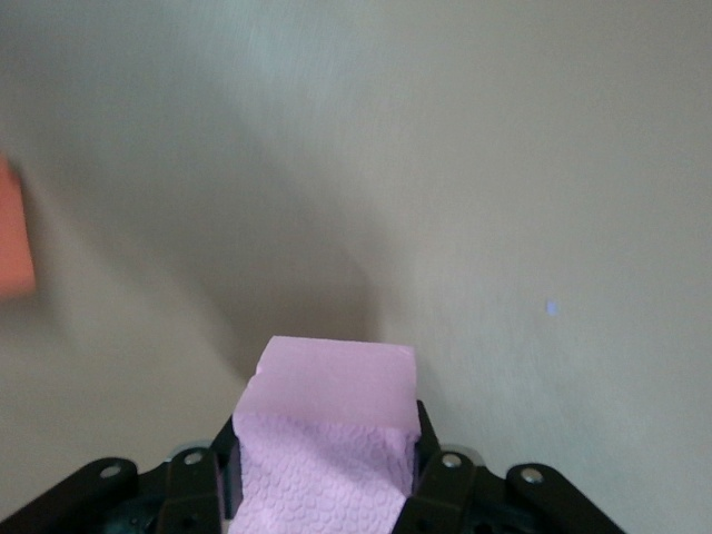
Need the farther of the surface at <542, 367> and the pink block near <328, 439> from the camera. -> It would be the surface at <542, 367>.
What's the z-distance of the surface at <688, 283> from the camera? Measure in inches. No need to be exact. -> The camera is 8 in from the surface at <688, 283>.
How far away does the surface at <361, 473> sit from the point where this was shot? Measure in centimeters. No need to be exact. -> That's 13 cm.
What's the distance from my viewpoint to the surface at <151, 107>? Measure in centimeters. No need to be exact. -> Its depth is about 21 cm.
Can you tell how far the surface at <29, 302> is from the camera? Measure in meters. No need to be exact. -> About 0.22 m.
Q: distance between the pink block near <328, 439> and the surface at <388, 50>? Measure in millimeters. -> Estimated: 170 mm.
